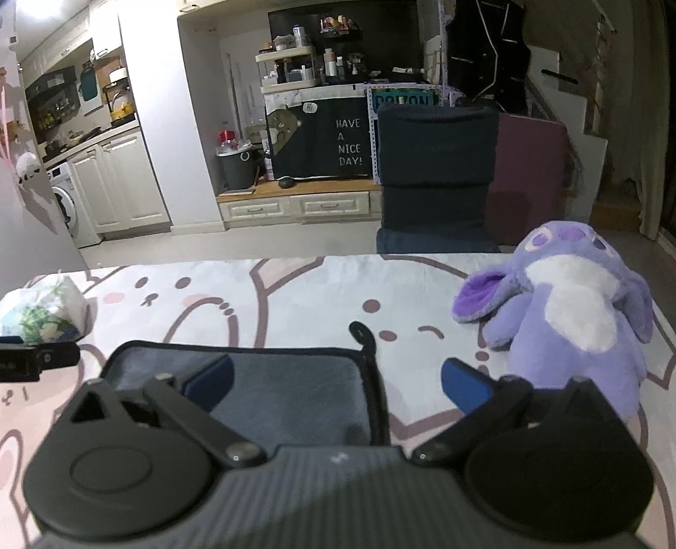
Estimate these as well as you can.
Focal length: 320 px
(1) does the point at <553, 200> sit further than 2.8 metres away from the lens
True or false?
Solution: False.
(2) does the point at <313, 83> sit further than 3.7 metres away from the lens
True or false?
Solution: False.
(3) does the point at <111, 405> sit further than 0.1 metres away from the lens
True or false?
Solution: False.
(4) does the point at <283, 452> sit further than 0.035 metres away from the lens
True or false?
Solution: True.
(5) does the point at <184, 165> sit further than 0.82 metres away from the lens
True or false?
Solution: True.
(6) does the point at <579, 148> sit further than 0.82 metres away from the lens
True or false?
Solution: True.
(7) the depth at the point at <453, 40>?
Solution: Around 1.24 metres.
